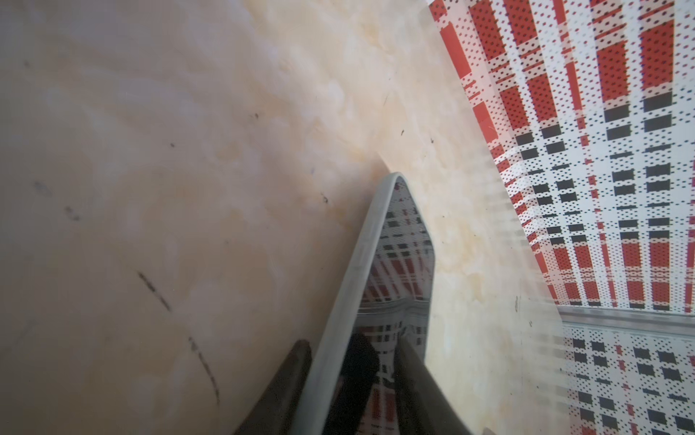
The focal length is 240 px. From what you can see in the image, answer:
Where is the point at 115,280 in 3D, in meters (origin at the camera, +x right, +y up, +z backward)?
(-0.065, -0.017, -0.067)

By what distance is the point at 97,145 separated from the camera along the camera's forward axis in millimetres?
68

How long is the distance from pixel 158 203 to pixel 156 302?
28mm

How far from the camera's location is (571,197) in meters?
0.430

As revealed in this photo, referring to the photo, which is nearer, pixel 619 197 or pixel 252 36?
pixel 252 36

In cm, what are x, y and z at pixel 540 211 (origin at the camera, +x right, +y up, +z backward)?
(36.6, 0.7, -47.6)

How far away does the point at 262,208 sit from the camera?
0.327 ft

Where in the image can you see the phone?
(399, 256)

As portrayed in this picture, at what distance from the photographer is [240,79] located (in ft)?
0.330

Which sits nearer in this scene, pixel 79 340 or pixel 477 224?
pixel 79 340

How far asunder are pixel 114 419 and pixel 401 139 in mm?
187

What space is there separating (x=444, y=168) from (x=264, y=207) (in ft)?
0.603

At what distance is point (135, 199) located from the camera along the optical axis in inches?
2.85

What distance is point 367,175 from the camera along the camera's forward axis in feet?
0.491

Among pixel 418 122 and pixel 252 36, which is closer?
pixel 252 36

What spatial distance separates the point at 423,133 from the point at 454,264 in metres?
0.110

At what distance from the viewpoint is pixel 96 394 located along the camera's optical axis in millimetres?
62

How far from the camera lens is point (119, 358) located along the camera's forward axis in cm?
6.6
